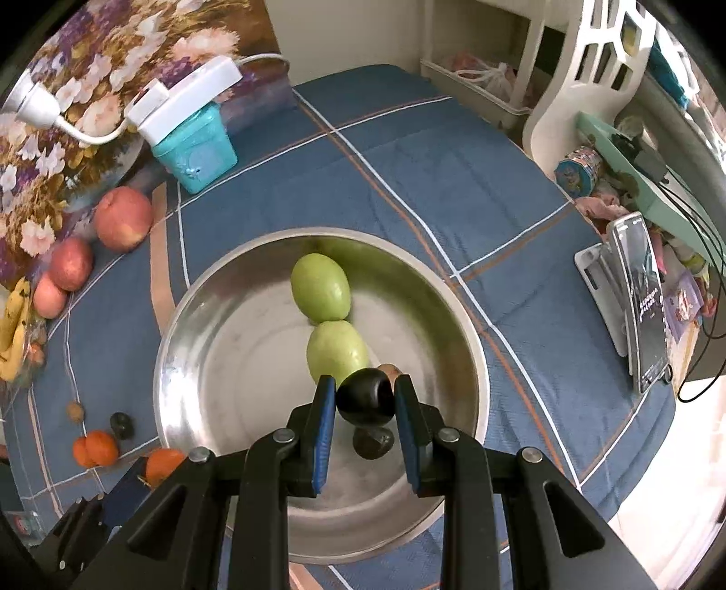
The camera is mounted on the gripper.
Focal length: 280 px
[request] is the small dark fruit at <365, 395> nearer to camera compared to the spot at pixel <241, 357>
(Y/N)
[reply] Y.
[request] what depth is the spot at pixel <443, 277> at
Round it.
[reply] 21cm.
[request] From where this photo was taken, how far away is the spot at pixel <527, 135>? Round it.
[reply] 25cm.
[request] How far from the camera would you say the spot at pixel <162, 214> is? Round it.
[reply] 25cm.
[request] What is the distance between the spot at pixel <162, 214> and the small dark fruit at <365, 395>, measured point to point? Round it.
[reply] 31cm.
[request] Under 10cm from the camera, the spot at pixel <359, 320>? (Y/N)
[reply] N.
